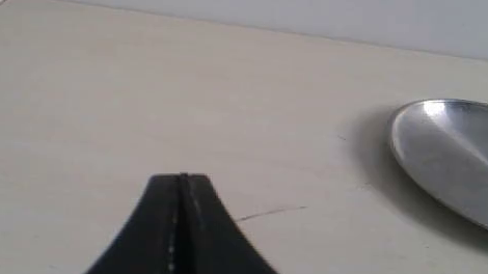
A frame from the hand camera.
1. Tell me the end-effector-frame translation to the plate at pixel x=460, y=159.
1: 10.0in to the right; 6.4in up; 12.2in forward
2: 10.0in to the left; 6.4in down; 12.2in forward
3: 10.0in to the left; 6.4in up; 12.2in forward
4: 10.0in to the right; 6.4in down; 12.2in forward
4
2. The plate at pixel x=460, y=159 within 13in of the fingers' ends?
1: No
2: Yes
1
